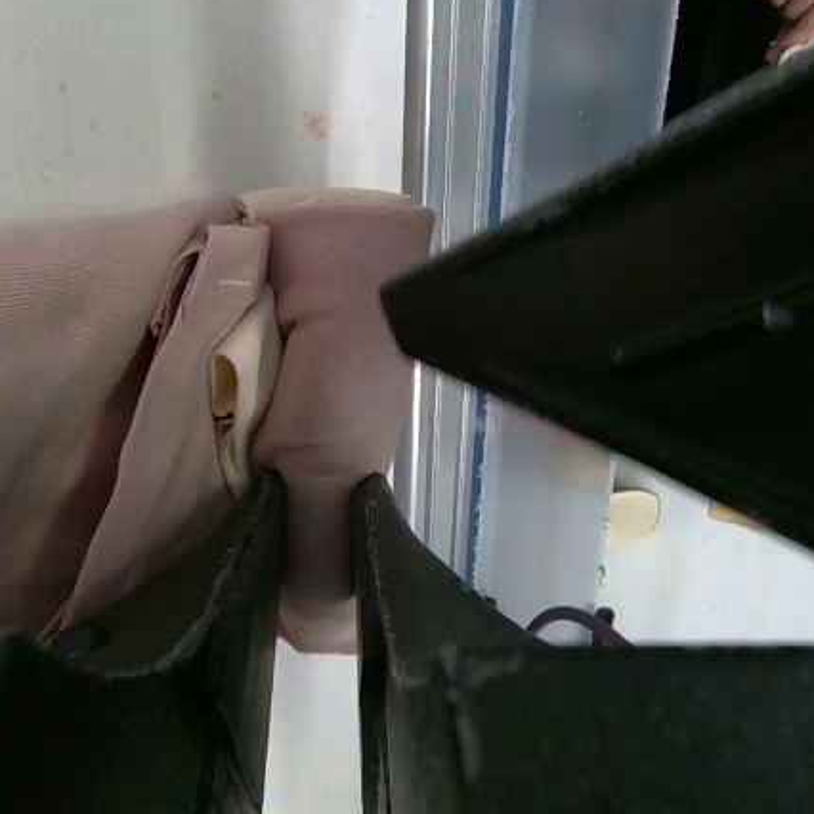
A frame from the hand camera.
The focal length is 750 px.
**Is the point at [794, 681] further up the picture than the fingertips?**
No.

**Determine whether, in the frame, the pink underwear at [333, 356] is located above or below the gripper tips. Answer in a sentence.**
The pink underwear at [333, 356] appears above the gripper tips in the frame.

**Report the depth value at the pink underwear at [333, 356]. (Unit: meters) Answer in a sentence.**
I'd say 0.130 metres.

